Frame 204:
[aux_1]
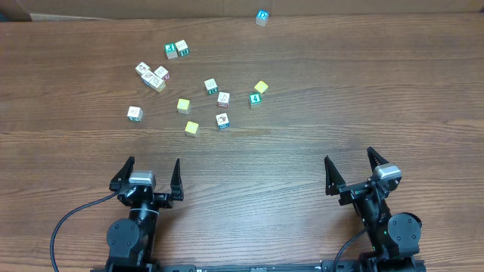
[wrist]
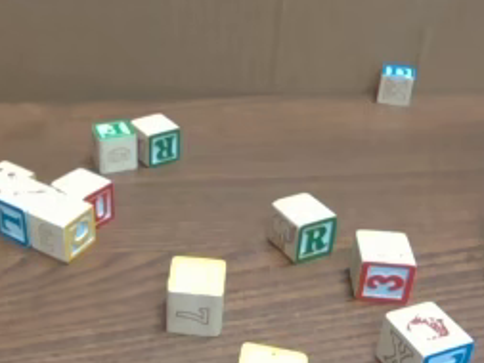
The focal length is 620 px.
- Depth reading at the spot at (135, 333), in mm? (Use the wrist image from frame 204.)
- about 336 millimetres
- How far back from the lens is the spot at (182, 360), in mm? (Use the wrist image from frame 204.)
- about 322 millimetres
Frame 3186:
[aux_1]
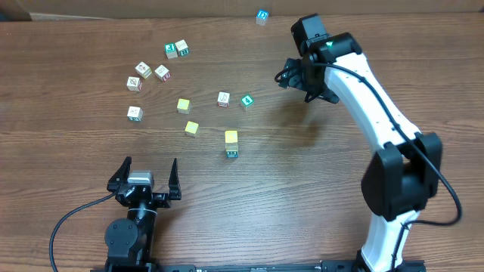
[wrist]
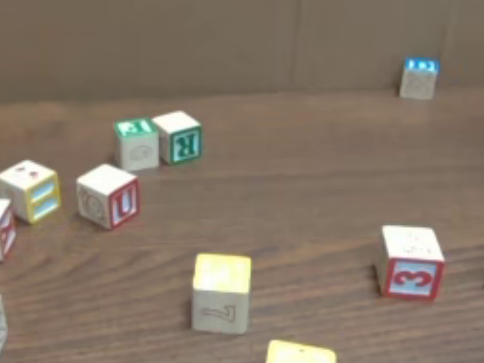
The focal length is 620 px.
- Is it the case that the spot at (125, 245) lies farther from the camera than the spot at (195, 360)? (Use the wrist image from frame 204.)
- yes
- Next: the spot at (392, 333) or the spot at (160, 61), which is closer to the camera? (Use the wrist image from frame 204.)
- the spot at (392, 333)
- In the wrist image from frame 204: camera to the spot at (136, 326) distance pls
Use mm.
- about 340 millimetres
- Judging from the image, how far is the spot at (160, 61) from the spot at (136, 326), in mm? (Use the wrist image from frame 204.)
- about 338 millimetres
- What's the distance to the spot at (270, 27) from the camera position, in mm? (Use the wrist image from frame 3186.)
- about 610 millimetres
